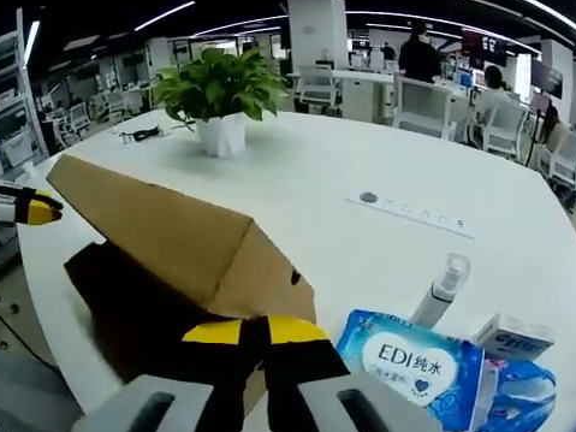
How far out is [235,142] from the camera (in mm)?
724

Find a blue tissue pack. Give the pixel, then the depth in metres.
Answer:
[416, 376], 0.193 metres

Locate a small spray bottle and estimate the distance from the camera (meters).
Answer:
[438,288], 0.222 meters

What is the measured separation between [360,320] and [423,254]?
0.20 m

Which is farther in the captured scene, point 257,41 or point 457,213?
point 257,41

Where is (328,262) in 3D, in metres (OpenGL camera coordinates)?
(0.063, -0.071, -0.381)

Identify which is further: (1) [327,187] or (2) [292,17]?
(2) [292,17]

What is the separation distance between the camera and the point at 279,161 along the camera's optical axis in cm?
68.0

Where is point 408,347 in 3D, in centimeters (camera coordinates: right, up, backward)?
(13.1, -13.8, -22.2)

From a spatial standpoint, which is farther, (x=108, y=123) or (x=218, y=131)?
(x=108, y=123)

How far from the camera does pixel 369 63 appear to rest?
181.55 inches

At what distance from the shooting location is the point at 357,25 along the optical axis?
5.16 m

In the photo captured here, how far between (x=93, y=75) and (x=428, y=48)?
7.12 meters

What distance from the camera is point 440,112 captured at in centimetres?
158.0

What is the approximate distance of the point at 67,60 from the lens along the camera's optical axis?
11.766ft

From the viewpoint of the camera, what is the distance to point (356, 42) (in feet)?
17.67

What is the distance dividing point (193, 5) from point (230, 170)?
19.606ft

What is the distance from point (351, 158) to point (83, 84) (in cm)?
708.0

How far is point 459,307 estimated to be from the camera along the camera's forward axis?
11.39 inches
